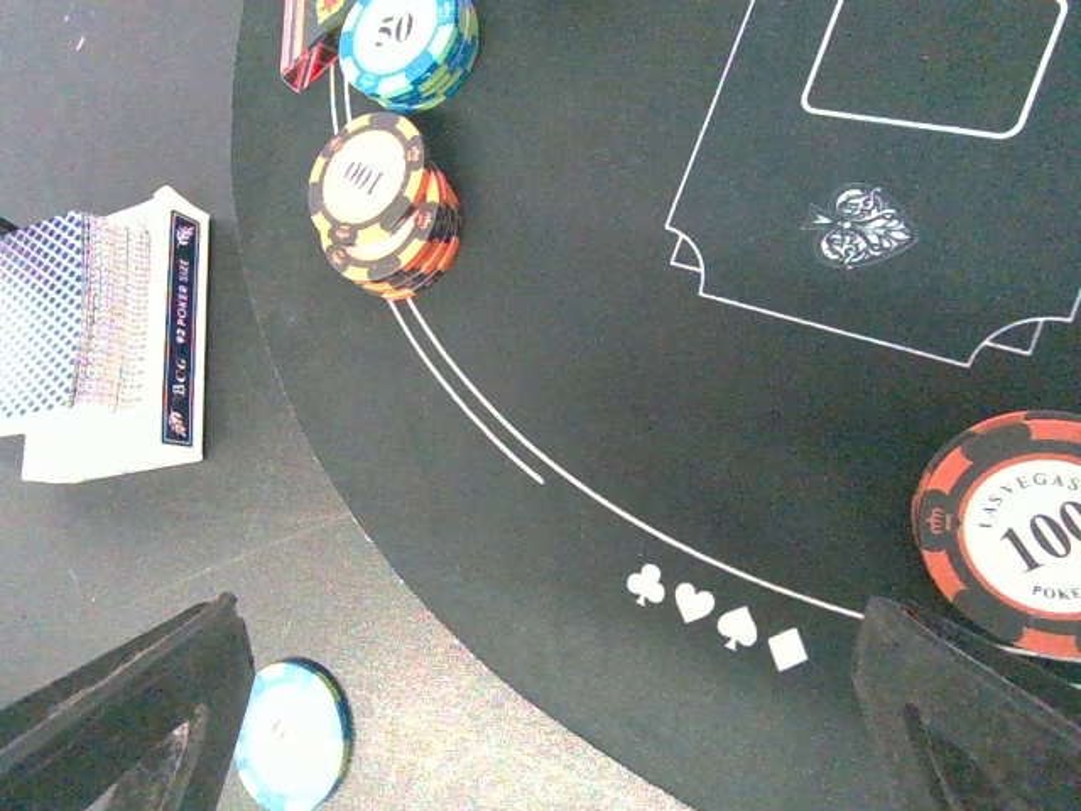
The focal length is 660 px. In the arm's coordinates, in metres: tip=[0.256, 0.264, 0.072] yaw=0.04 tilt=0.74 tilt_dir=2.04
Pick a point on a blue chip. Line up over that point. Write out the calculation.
Blue chip: pixel (294, 744)
Going straight down, the gripper lands at: (649, 604)
Gap right in the image ≈ -0.101 m
Gap up in the image ≈ -0.040 m
Image right, in the arm's axes = (cos(yaw), sin(yaw)) = (cos(0.04), sin(0.04)) = (0.999, 0.040)
Image up, in the arm's axes = (-sin(yaw), cos(yaw)) = (-0.040, 0.999)
Move = gap right × image right + gap up × image up = -0.101 × (0.999, 0.040) + (-0.040) × (-0.040, 0.999) = (-0.099, -0.044) m
Goal = tip + move = (0.256, 0.264) + (-0.099, -0.044) = (0.157, 0.220) m
Distance to move = √((-0.099)² + (-0.044)²) = 0.108 m
Already lined up (within 0.02 m)? 0.108 ≥ 0.02, so no
